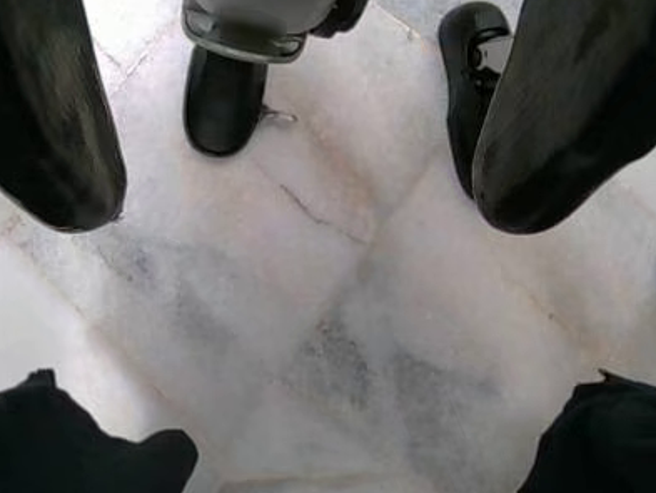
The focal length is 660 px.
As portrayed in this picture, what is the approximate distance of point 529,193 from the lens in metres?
0.089

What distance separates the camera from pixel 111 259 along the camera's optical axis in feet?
1.991

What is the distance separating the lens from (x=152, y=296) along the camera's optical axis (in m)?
0.612

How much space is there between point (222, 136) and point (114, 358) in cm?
23.0

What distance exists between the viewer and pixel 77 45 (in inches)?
2.95

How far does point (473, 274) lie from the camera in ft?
2.165

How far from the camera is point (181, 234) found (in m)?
0.616

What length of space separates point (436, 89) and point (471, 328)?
23.5 centimetres

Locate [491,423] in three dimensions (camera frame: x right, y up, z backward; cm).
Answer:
(16.2, -17.7, -66.4)

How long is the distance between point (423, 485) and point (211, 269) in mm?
298

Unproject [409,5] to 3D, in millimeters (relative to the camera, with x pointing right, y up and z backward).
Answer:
(77, 227, -641)

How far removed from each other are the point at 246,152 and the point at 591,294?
37.0 centimetres

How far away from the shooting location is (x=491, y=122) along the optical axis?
10.0 centimetres

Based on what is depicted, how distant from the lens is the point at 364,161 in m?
0.640

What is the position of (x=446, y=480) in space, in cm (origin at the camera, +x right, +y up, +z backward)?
(11.8, -23.3, -65.9)

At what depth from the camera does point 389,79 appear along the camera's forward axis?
0.642 meters

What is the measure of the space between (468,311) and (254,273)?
21.3cm

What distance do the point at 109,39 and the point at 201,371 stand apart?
0.319 metres
